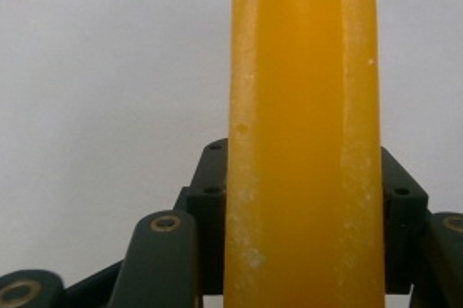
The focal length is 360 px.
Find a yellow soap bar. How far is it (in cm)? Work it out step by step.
Pixel: (303, 273)
Edge pixels: (229, 176), (380, 176)
Size in the image = 380 - 229 = 151 px
Physical size: about 3.2 cm
Distance from the camera = focal length * physical size / size in the image = 360 * 3.2 / 151 = 7.6 cm
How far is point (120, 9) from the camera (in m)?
0.178
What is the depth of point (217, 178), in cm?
9.1
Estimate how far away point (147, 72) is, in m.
0.172
